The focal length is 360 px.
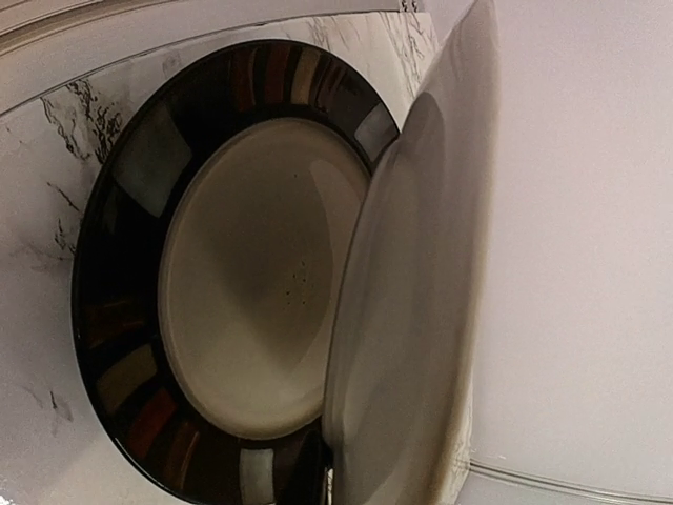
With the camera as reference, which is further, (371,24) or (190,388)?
(371,24)

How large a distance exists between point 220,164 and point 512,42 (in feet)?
1.163

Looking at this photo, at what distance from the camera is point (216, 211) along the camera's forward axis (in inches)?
5.04

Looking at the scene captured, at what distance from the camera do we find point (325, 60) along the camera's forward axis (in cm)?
14.5

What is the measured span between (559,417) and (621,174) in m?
0.542

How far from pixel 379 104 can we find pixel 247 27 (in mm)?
85

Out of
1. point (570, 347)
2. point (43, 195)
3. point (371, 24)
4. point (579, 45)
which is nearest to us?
point (43, 195)

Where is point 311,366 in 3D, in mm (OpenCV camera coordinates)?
(-17, 59, 188)

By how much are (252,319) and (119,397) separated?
0.236ft

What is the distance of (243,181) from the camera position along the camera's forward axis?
13.7cm

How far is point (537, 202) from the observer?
15.88 inches

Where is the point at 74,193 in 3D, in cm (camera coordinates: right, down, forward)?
(-8.8, -2.2, 9.1)

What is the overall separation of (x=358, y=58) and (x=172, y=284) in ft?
0.617

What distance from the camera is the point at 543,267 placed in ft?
1.483

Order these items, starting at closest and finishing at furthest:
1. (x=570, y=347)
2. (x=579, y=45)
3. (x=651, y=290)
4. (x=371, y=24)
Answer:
(x=371, y=24), (x=579, y=45), (x=651, y=290), (x=570, y=347)

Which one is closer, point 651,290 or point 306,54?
point 306,54

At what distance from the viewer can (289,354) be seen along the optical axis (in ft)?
0.568

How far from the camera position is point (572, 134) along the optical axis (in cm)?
33.0

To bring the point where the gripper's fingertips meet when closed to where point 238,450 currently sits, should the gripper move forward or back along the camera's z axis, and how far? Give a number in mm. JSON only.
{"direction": "forward", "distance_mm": 44}

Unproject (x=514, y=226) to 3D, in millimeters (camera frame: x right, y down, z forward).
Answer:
(232, -44, 442)

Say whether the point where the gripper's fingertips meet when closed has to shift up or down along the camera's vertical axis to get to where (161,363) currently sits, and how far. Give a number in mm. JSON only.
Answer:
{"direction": "up", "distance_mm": 18}

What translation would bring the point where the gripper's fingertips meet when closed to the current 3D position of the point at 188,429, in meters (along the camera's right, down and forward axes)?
(-0.059, 0.011, 0.021)

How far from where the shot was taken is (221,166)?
125mm

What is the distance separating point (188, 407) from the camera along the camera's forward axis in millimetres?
117

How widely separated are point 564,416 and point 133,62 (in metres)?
0.844

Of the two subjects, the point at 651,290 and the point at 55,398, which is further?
the point at 651,290

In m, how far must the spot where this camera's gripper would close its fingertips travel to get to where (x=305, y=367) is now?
0.094
